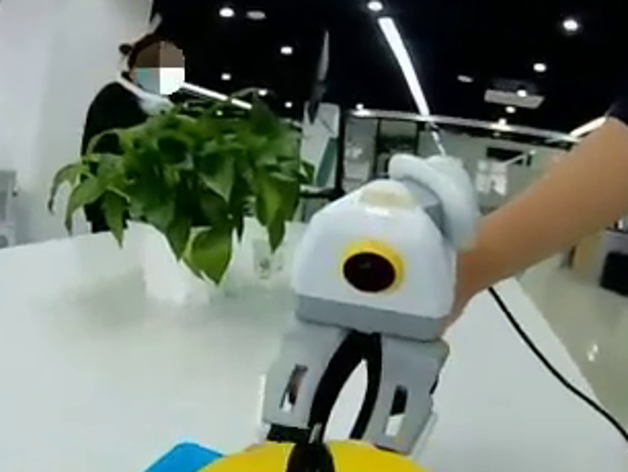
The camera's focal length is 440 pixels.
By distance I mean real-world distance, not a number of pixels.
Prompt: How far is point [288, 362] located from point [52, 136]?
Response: About 3.22 meters

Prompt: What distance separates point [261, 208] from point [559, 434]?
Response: About 0.49 meters

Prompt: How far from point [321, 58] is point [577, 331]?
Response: About 3.20 meters

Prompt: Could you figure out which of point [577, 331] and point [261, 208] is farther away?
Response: Point [577, 331]

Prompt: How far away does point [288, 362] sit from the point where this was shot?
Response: About 0.20 meters

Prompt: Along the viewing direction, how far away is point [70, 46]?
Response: About 2.68 meters

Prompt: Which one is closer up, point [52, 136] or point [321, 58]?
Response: Point [321, 58]

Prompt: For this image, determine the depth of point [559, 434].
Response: About 0.35 meters

